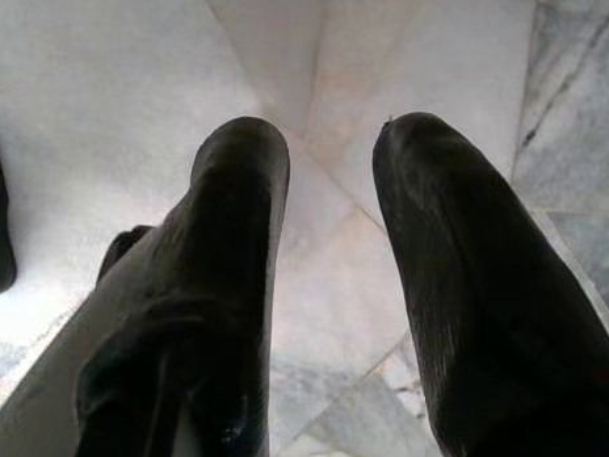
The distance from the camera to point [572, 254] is 674 mm.
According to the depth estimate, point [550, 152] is 643 mm from the camera.
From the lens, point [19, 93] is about 587 mm away.
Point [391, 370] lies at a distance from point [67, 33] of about 554 mm.
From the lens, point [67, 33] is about 580 mm away.
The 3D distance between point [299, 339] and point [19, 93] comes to 432 mm.
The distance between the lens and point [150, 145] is 603 mm.
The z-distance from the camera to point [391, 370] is 686 mm.
